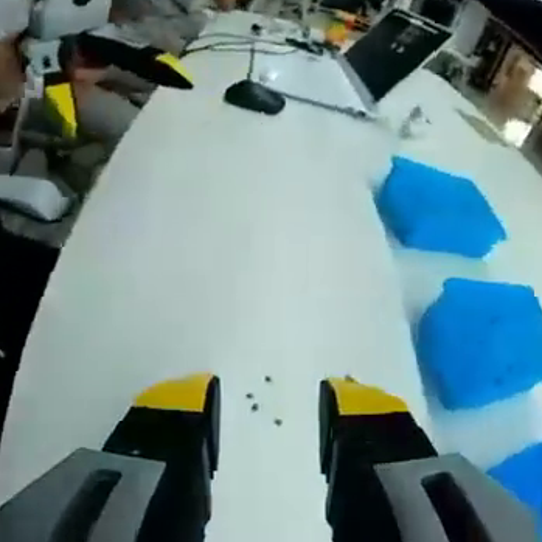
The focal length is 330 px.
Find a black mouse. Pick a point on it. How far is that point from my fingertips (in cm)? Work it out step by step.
Where the fingertips would meet: pixel (295, 358), depth ≈ 12.8 cm
Black mouse: pixel (246, 93), depth ≈ 49.4 cm
Forward = object depth - fingertip depth = 49.4 - 12.8 = 36.6 cm
Right of the fingertips ≈ -4.5 cm
Down from the fingertips ≈ -26.3 cm
Straight-line distance = sqrt(forward^2 + right^2 + down^2) = sqrt(36.6^2 + (-4.5)^2 + (-26.3)^2) = 45.3 cm
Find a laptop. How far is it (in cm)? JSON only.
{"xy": [351, 81], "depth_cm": 71.6}
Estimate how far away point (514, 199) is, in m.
0.595
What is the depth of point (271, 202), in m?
0.358
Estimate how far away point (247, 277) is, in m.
0.283
